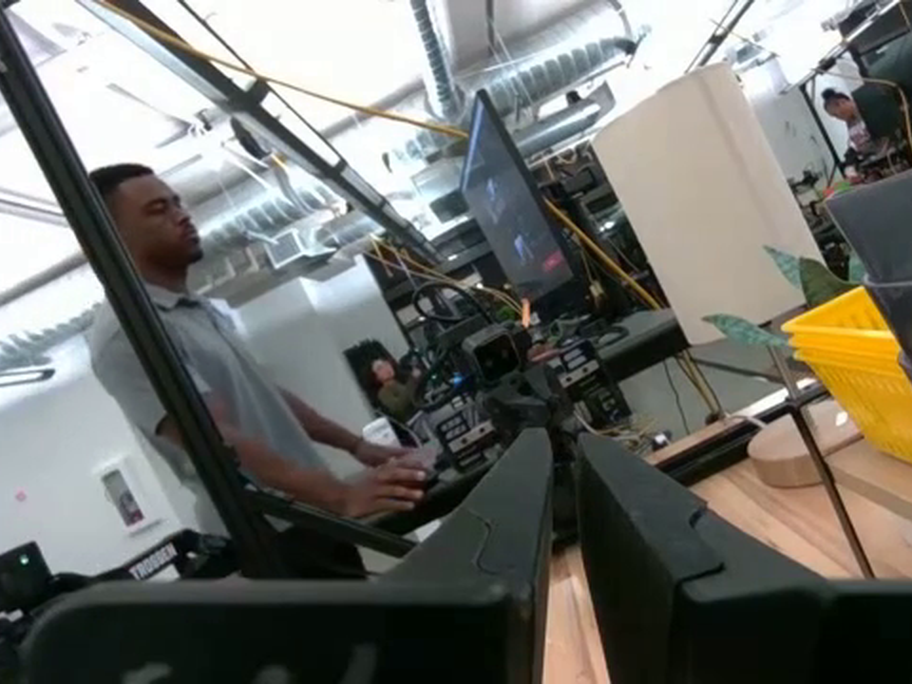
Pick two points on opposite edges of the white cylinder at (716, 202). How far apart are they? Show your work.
Real size ~ 14.7 cm
Edge pixels: (639, 240), (781, 171)
Size in the image = sqrt((781 - 639)**2 + (240 - 171)**2) = 158 px
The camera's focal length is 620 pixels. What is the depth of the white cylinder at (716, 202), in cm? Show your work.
Distance = focal length * real size / size in the image = 620 * 14.7 / 158 = 57.7 cm
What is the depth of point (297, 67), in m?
3.682
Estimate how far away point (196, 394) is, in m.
0.736
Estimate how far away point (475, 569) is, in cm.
6.1
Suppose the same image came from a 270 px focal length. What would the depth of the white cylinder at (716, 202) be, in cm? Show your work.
Distance = focal length * real size / size in the image = 270 * 14.7 / 158 = 25.1 cm
